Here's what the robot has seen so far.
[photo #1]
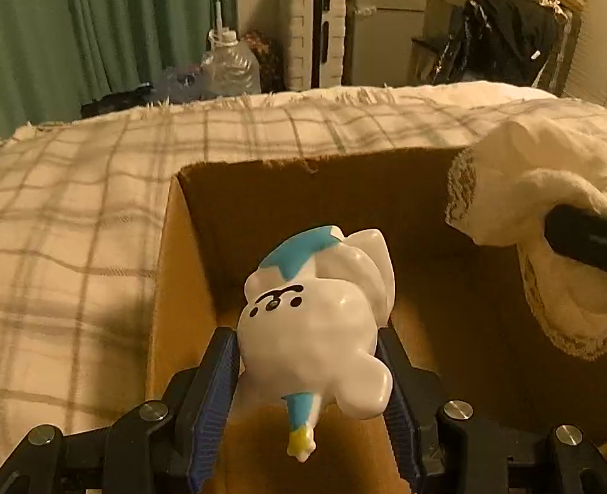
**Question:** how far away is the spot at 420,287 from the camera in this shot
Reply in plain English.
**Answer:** Looks like 26.9 cm.

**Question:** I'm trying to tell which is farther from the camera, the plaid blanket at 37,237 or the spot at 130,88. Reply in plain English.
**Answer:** The spot at 130,88, it's more distant.

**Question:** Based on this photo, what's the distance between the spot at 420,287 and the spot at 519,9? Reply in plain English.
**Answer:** About 132.7 cm apart.

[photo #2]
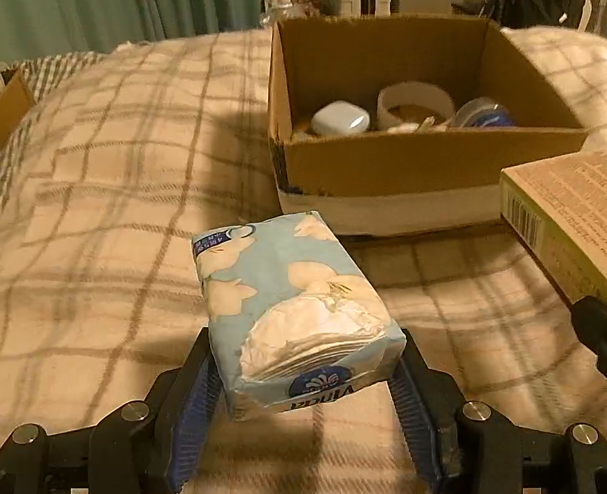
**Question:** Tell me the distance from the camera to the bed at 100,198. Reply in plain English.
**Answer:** Roughly 25.2 cm.

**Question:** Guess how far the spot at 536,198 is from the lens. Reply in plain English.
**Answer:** Somewhere near 14.3 cm.

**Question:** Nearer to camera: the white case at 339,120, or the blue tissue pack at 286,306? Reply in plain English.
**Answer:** It looks like the blue tissue pack is nearer.

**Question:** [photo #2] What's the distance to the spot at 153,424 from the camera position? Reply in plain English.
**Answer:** I'd estimate 7.2 cm.

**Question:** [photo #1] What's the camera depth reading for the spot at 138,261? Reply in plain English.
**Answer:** It's roughly 25.7 cm from the lens.

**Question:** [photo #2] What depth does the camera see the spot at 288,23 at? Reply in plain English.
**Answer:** Maybe 30.8 cm.

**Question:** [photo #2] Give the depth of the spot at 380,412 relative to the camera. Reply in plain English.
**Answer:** Around 16.5 cm.

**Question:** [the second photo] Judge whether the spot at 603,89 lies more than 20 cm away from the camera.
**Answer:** Yes.

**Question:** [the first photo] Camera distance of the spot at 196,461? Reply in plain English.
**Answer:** It's 6.8 cm away.

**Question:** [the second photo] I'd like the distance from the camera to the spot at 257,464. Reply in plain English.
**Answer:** Depth: 13.2 cm.

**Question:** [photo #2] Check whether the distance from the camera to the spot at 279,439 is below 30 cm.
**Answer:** Yes.

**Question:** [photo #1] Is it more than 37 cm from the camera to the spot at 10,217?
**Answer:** No.

